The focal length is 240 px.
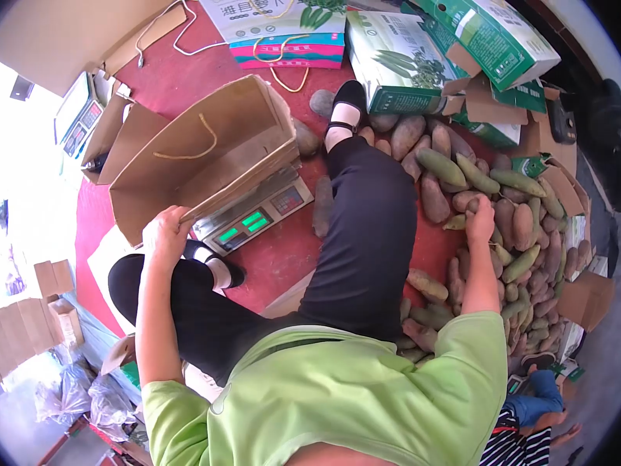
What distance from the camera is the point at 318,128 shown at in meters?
0.664

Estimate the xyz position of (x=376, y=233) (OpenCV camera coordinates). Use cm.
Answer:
(8.5, 0.1, 30.1)

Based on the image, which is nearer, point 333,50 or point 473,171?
point 333,50

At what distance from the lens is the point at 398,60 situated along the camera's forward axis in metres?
0.454

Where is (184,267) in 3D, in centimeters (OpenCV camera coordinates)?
(-30.6, 8.4, 51.6)

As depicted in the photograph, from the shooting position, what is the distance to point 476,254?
399 mm

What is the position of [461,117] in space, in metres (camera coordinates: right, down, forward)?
(0.479, -0.358, 0.571)

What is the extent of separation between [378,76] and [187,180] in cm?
56.3

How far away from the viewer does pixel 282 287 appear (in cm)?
74.4

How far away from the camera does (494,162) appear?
2.096ft

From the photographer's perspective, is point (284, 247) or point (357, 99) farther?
point (284, 247)

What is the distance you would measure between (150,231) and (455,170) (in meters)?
0.730

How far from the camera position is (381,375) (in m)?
0.236

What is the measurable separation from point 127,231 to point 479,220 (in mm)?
720

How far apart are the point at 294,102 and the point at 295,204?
12.81 inches

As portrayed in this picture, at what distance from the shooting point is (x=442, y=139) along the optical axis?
56.1cm

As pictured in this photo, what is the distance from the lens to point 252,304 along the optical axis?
2.489ft

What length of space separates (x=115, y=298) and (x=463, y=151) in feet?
3.054

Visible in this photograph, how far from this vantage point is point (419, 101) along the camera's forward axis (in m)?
0.499

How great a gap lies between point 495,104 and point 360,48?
0.453 meters
